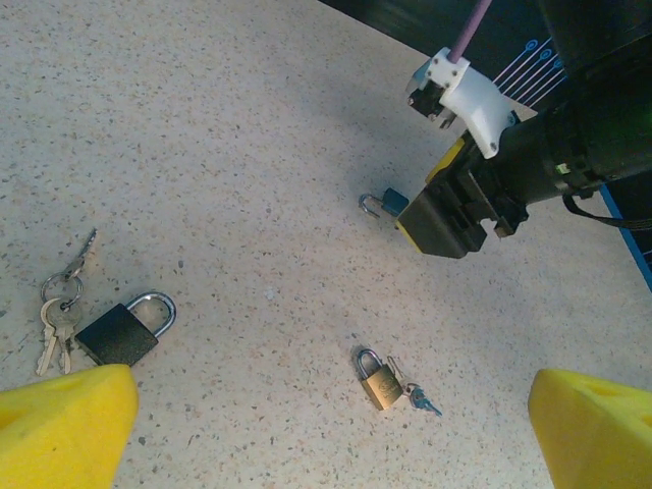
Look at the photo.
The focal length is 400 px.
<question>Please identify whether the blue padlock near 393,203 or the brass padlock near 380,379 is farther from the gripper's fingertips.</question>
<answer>The blue padlock</answer>
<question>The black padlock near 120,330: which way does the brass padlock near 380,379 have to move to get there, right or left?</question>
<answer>Left</answer>
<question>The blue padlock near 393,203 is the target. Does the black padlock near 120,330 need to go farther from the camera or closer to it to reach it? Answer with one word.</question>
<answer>Farther</answer>
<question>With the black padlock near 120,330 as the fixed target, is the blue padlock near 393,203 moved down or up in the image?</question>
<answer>Down</answer>
